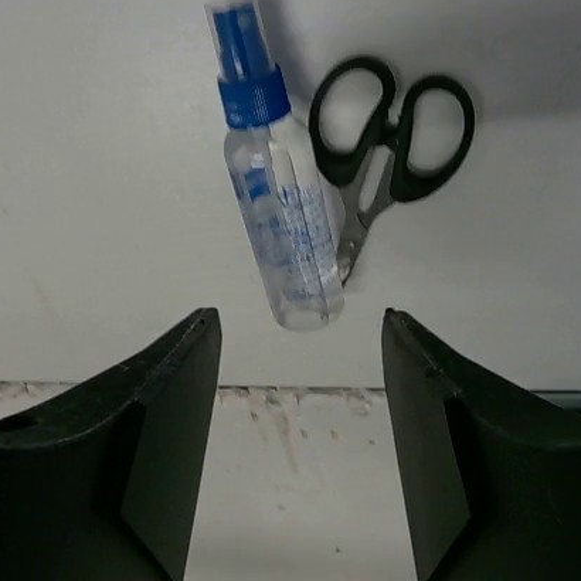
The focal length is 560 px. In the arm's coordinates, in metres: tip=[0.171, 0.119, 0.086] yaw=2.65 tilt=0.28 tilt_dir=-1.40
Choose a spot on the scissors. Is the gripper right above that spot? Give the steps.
Scissors: at (403, 184)
Spot straight below the gripper: (337, 167)
Gap right in the image ≈ 0.024 m
Gap up in the image ≈ -0.005 m
Image right, in the arm's axes = (cos(yaw), sin(yaw)) = (cos(2.65), sin(2.65)) = (-0.882, 0.472)
Image up, in the arm's axes = (-sin(yaw), cos(yaw)) = (-0.472, -0.882)
Move = gap right × image right + gap up × image up = 0.024 × (-0.882, 0.472) + (-0.005) × (-0.472, -0.882) = (-0.019, 0.016) m
Goal = tip + move = (0.171, 0.119) + (-0.019, 0.016) = (0.152, 0.135) m
Distance to move = √((-0.019)² + 0.016²) = 0.025 m
Lined up (within 0.02 m)? 0.025 ≥ 0.02, so no
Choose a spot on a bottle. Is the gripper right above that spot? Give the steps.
Bottle: at (272, 170)
Spot straight below the gripper: (337, 167)
Gap right in the image ≈ -0.022 m
Gap up in the image ≈ 0.007 m
Image right, in the arm's axes = (cos(yaw), sin(yaw)) = (cos(2.65), sin(2.65)) = (-0.882, 0.472)
Image up, in the arm's axes = (-sin(yaw), cos(yaw)) = (-0.472, -0.882)
Move = gap right × image right + gap up × image up = -0.022 × (-0.882, 0.472) + 0.007 × (-0.472, -0.882) = (0.016, -0.017) m
Goal = tip + move = (0.171, 0.119) + (0.016, -0.017) = (0.187, 0.102) m
Distance to move = √(0.016² + (-0.017)²) = 0.023 m
Lined up (within 0.02 m)? 0.023 ≥ 0.02, so no
